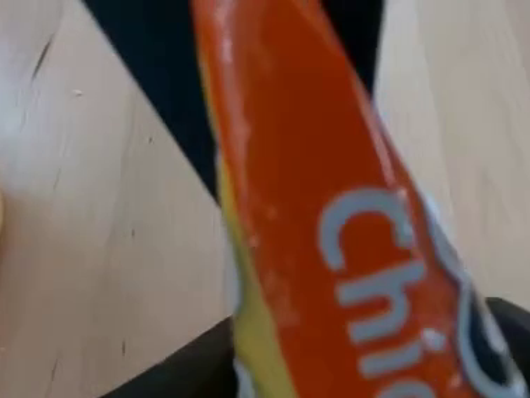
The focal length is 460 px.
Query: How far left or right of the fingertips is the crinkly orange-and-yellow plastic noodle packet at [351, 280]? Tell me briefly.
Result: About 0.007 meters left, I think.
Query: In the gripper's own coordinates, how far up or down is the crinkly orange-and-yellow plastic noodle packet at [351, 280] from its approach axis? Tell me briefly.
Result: Around 0.032 meters up, I think.
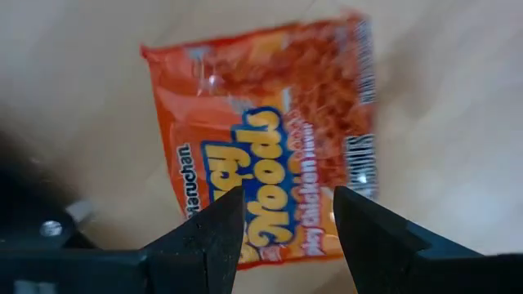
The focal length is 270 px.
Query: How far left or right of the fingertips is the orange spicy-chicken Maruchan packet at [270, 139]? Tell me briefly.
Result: About 0.007 meters left, I think.
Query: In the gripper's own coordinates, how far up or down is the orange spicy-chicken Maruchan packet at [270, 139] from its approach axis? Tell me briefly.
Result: Around 0.016 meters up, I think.
